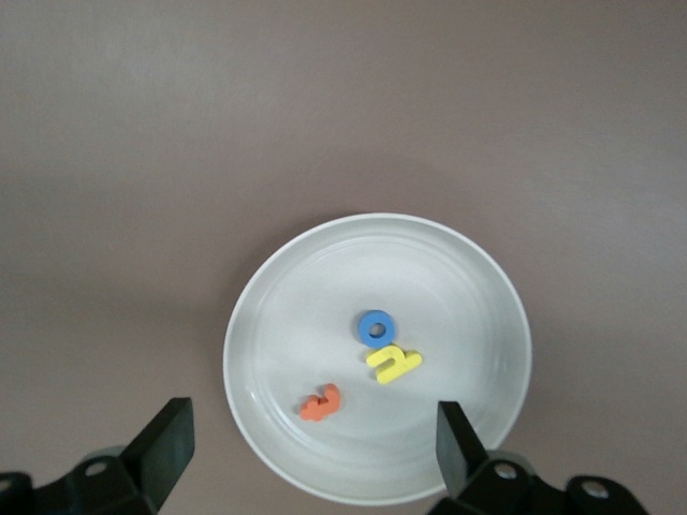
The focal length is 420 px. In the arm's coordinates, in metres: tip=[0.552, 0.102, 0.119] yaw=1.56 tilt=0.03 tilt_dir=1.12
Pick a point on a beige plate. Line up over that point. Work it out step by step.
Beige plate: pixel (333, 349)
Spot straight below the gripper: (323, 325)
Gap right in the picture: about 0.006 m
Gap up in the picture: about -0.017 m
Picture right, in the arm's axes = (cos(yaw), sin(yaw)) = (cos(1.56), sin(1.56)) = (0.011, 1.000)
Picture up, in the arm's axes = (-sin(yaw), cos(yaw)) = (-1.000, 0.011)
Move = gap right * picture right + gap up * picture up = 0.006 * (0.011, 1.000) + (-0.017) * (-1.000, 0.011) = (0.017, 0.006) m
Target = tip + move = (0.552, 0.102) + (0.017, 0.006) = (0.569, 0.108) m
Length of the move = sqrt(0.017^2 + 0.006^2) = 0.018 m
Lined up before moving (within 0.02 m)? 0.018 < 0.02, so yes
